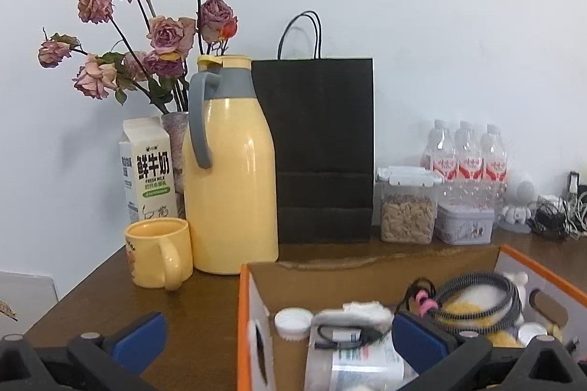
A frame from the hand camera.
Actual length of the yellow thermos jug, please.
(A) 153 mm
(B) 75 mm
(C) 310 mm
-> (C)
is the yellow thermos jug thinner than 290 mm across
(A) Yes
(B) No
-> (A)
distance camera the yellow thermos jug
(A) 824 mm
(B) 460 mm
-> (B)
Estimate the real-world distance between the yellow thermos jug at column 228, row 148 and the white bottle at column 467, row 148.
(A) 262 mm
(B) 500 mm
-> (B)
